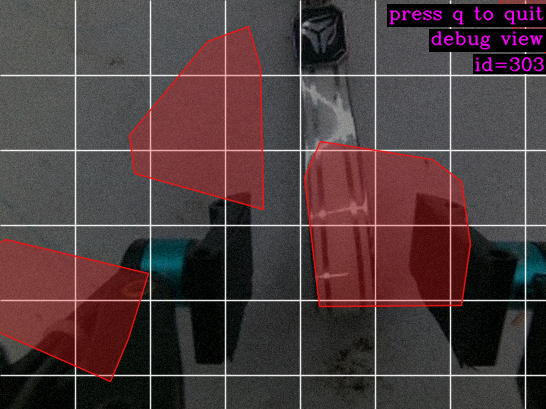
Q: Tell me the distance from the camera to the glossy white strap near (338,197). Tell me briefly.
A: About 99 millimeters.
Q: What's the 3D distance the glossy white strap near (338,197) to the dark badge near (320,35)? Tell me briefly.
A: Around 48 millimeters, point to point.
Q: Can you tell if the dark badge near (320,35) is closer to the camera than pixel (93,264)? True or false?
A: True.
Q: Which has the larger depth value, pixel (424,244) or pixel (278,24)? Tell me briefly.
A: Pixel (278,24) is the more distant one.
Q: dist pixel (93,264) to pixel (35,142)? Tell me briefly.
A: My estimate is 45 millimeters.
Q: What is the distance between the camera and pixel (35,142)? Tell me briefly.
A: 128 millimeters or so.
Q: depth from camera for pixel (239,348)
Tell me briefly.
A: Roughly 121 millimeters from the viewpoint.
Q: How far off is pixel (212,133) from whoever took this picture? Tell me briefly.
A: It's roughly 121 millimeters from the lens.
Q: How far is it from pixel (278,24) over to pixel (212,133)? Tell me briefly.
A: ~41 millimeters
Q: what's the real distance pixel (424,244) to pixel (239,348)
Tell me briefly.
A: 69 millimeters or so.
